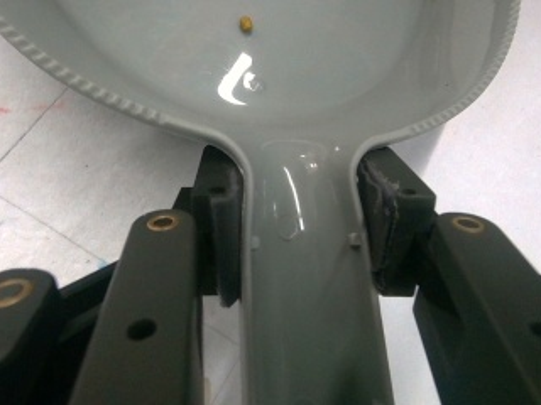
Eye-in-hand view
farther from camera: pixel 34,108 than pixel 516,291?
yep

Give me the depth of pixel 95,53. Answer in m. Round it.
roughly 0.10m

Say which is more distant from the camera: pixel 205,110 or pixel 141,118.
pixel 205,110

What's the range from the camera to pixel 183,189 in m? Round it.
roughly 0.10m

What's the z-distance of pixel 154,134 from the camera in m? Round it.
roughly 0.12m

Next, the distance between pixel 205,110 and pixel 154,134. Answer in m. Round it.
roughly 0.02m

